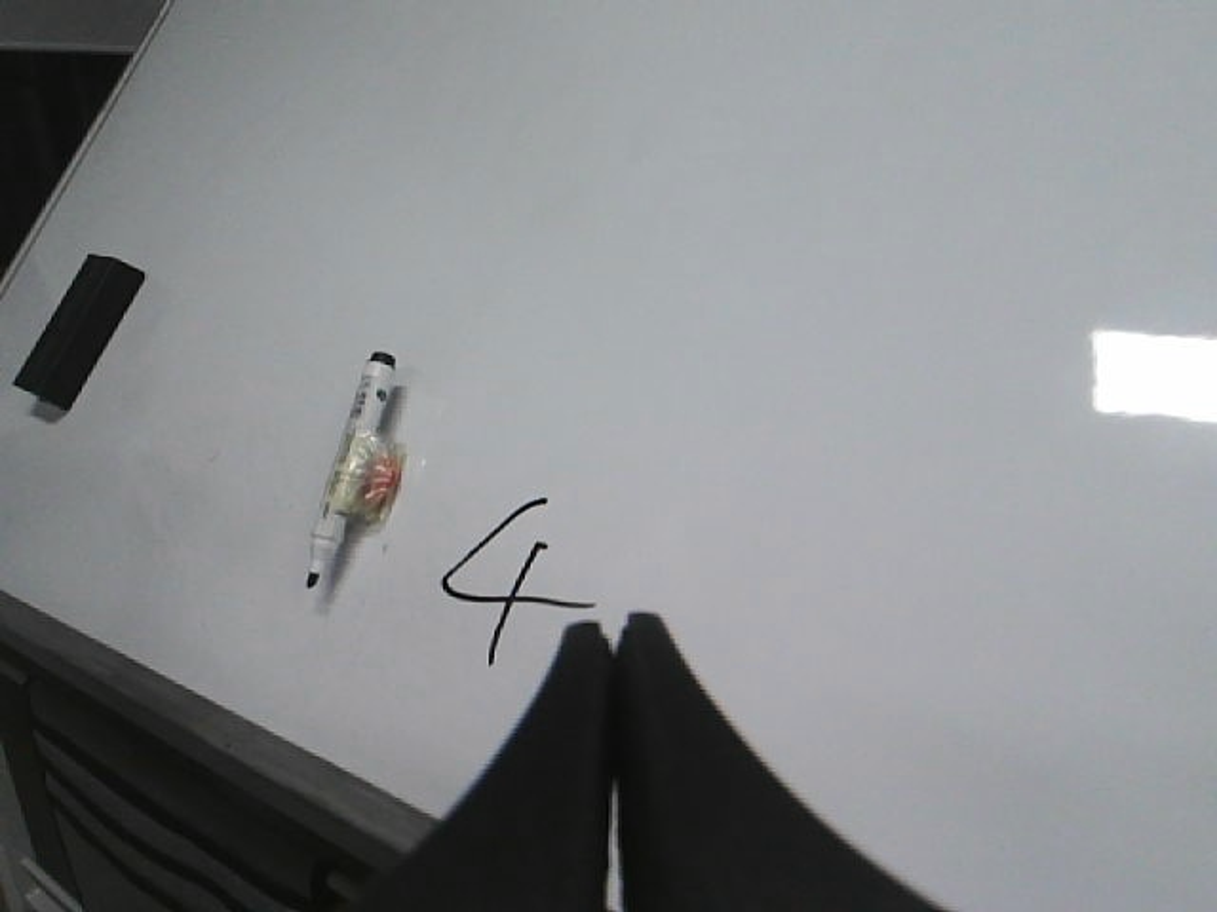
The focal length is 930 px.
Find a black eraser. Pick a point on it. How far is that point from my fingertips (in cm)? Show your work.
Where the fingertips would meet: at (621, 689), depth: about 11.7 cm
Black eraser: at (77, 329), depth: about 70.7 cm
Forward = object depth - fingertip depth = 70.7 - 11.7 = 59.0 cm
Right of the fingertips: about -40.7 cm
Down from the fingertips: about -11.2 cm
Straight-line distance = sqrt(forward^2 + right^2 + down^2) = sqrt(59.0^2 + (-40.7)^2 + (-11.2)^2) = 72.5 cm
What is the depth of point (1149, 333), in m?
0.323
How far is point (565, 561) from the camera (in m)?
0.417
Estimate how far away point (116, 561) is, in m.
0.602
